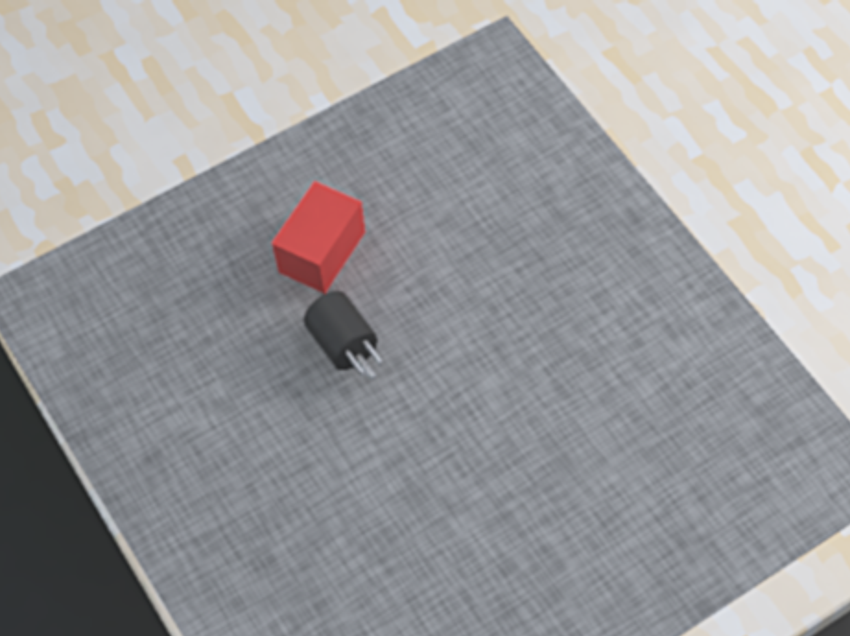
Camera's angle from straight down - 30 deg
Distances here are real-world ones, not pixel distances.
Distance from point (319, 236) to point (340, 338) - 2.9 in
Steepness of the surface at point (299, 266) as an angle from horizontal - 89 deg
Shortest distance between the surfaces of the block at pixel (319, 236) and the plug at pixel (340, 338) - 0.8 in
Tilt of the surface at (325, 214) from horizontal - 0 deg
